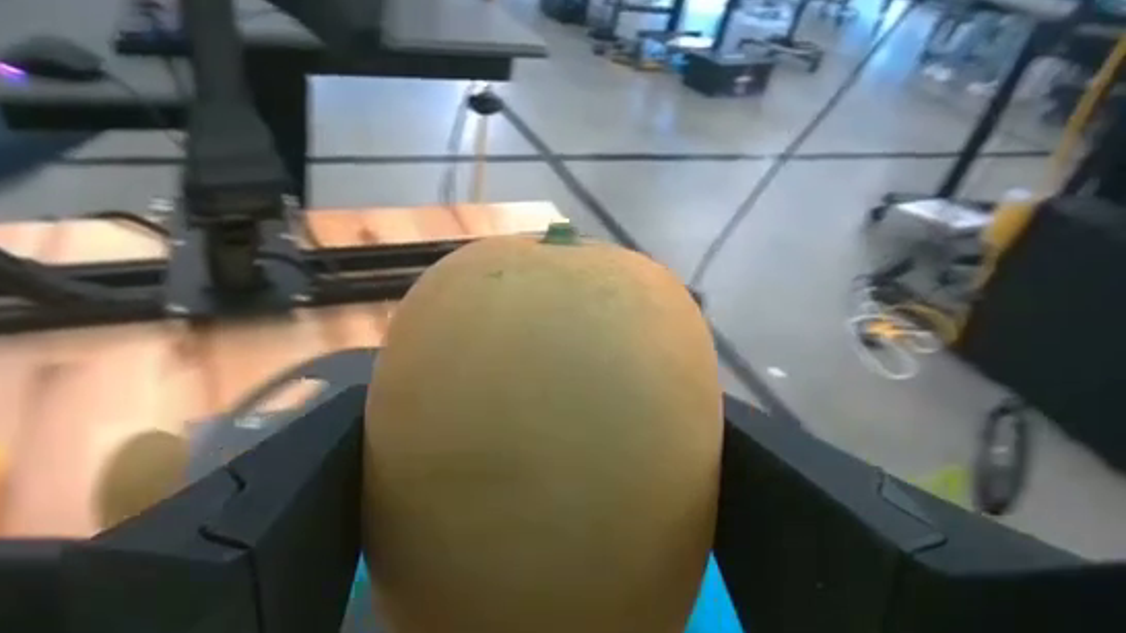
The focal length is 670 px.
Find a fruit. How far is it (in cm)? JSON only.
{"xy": [543, 427], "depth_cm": 7.7}
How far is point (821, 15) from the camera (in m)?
5.697
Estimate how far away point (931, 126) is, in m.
4.331
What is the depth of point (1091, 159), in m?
2.099
